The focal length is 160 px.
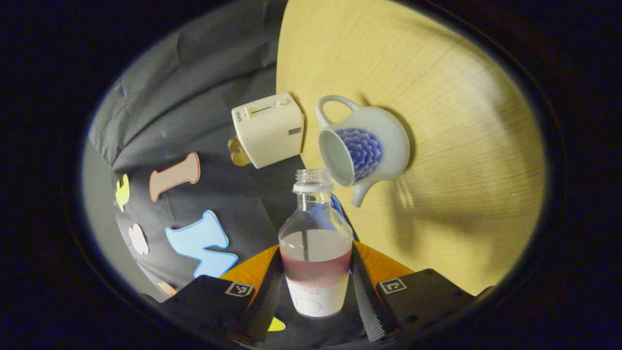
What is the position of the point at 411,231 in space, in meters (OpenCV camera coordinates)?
(0.127, 0.078, 0.158)

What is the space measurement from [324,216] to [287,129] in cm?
27.8

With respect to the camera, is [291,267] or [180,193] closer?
[291,267]

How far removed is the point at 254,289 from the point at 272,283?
0.024 meters

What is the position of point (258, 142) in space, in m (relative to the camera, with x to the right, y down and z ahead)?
(-0.121, -0.089, 0.325)

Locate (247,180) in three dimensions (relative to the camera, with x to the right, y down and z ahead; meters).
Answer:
(-0.225, 0.010, 0.502)

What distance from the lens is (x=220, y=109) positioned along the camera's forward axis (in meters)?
0.537

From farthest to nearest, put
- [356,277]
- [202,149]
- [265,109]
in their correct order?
[202,149] > [265,109] > [356,277]

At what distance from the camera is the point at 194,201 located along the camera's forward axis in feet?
1.466

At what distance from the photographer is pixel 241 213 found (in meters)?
0.469

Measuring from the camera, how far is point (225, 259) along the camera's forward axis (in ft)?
1.339

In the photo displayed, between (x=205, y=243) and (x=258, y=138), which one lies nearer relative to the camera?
(x=258, y=138)

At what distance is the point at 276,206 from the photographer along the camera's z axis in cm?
49.5

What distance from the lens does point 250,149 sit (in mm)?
336

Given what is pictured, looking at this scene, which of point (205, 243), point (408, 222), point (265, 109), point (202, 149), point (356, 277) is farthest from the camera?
point (202, 149)

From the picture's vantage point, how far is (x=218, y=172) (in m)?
0.492

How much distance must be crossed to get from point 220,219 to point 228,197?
93 millimetres

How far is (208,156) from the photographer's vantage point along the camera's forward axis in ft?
1.639

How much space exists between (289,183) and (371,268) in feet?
1.492

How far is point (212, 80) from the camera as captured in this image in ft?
1.091

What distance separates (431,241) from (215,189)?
0.597 m

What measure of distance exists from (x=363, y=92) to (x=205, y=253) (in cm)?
66.1

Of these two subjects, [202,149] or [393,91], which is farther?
[202,149]
